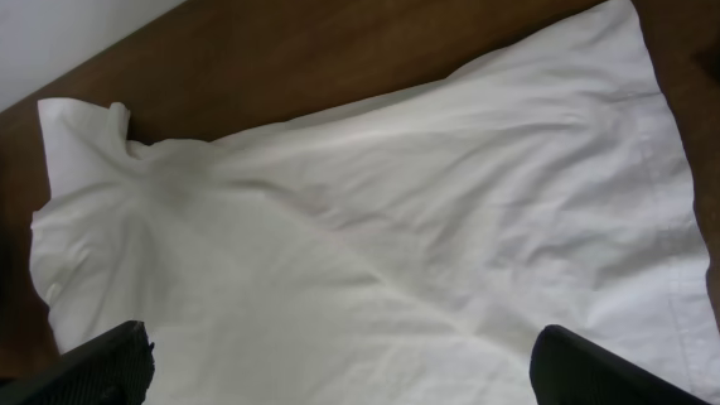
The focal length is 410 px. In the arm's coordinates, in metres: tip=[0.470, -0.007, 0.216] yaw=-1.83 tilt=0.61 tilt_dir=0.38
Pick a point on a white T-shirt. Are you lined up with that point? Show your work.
White T-shirt: at (347, 252)
Spot straight below the gripper: (460, 256)
Offset right in the picture ~ -0.090 m
Offset up in the picture ~ -0.001 m
Picture right, in the arm's axes = (cos(yaw), sin(yaw)) = (cos(-1.83), sin(-1.83)) = (-0.256, -0.967)
Picture up, in the arm's axes = (-sin(yaw), cos(yaw)) = (0.967, -0.256)
Move = offset right * picture right + offset up * picture up = -0.090 * (-0.256, -0.967) + (-0.001) * (0.967, -0.256) = (0.022, 0.087) m
New position = tip + move = (0.470, -0.007) + (0.022, 0.087) = (0.492, 0.080) m
Distance to move = sqrt(0.022**2 + 0.087**2) = 0.090 m
Lined up (within 0.02 m)? 0.090 >= 0.02, so no
